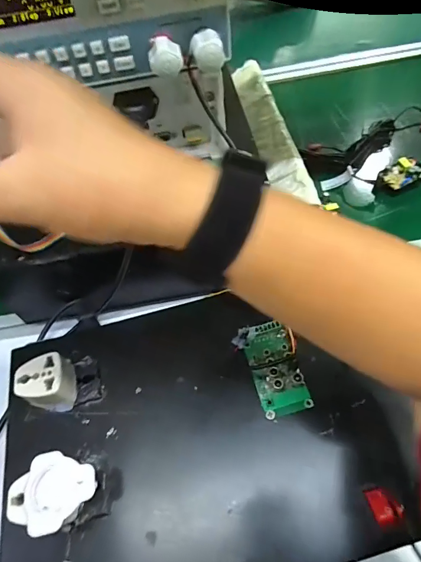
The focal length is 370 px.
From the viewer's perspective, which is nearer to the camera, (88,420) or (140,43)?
(140,43)

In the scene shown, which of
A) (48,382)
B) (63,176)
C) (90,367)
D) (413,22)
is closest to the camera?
(63,176)

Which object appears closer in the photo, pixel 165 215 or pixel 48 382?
pixel 165 215

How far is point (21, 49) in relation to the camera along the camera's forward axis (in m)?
0.253

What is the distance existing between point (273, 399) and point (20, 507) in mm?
195

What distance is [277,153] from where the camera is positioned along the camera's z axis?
1.629ft

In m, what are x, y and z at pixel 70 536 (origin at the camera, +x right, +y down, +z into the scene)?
(-0.101, 0.185, 0.264)

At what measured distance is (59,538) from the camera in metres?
0.264

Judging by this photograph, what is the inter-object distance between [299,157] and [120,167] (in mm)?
392

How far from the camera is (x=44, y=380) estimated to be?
29.7 cm

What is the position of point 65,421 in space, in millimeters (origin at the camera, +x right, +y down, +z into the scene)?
(-122, 118, 310)

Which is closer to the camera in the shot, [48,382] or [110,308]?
[48,382]

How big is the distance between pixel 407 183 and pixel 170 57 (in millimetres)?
375

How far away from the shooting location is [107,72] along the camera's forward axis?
277 mm

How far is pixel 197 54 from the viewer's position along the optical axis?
0.823 ft

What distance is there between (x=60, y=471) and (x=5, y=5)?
307 mm

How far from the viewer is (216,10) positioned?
0.838 ft

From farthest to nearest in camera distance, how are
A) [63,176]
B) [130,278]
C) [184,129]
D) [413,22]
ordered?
[413,22], [130,278], [184,129], [63,176]

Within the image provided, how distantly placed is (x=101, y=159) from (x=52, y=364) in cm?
22.0

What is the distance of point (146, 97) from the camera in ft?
1.089

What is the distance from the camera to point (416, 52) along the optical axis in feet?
2.213

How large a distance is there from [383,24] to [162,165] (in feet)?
2.862

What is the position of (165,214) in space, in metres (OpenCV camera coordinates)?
(-0.017, -0.026, 0.143)
